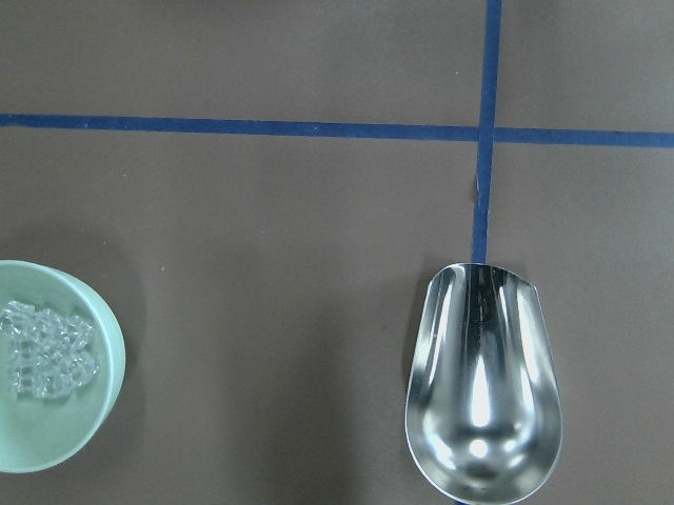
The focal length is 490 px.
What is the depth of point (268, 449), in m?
0.353
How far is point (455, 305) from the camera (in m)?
0.324
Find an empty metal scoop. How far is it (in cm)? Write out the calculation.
Location: (483, 383)
Edge pixels: (409, 384), (557, 384)
Size in pixels = 557 - 409 = 148 px
Physical size ≈ 9.5 cm
Depth = focal length · physical size / size in pixels = 490 · 9.5 / 148 = 31.5 cm
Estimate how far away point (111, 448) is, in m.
0.363
